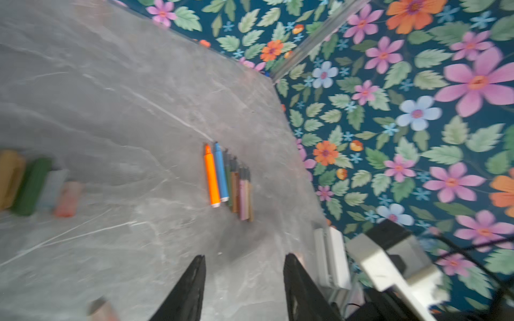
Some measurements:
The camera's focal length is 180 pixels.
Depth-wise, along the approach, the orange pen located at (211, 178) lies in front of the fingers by 9.2 inches.
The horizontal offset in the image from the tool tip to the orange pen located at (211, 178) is 2.5 inches to the left.
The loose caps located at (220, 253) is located 9.7 inches from the end effector's fingertips.
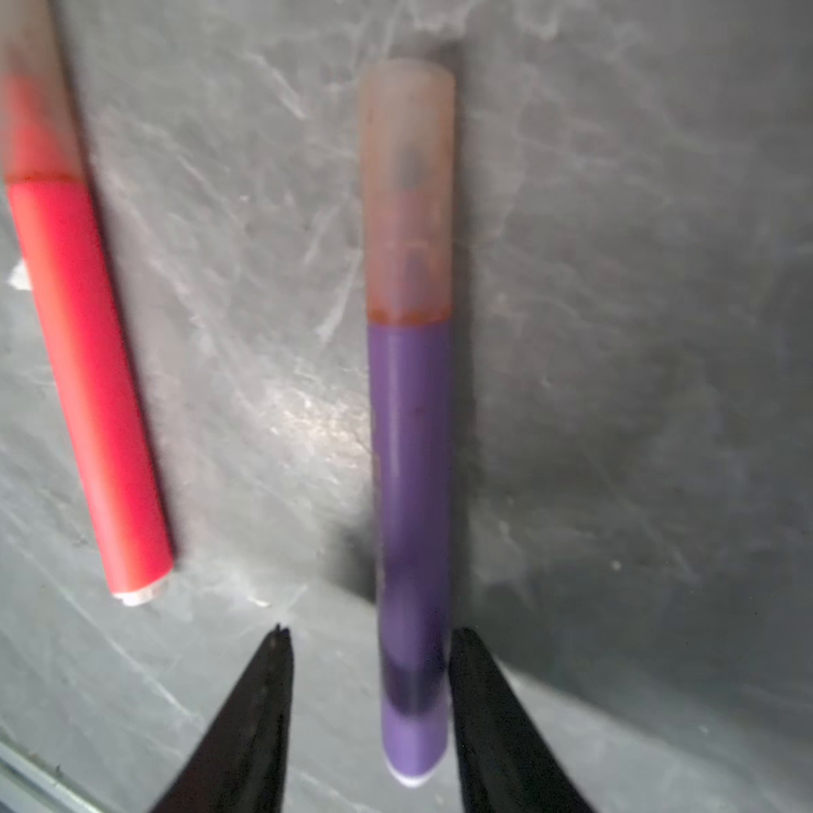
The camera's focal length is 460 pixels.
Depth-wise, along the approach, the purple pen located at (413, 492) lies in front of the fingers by 0.2 inches.
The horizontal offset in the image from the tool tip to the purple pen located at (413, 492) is 0.4 inches to the right.
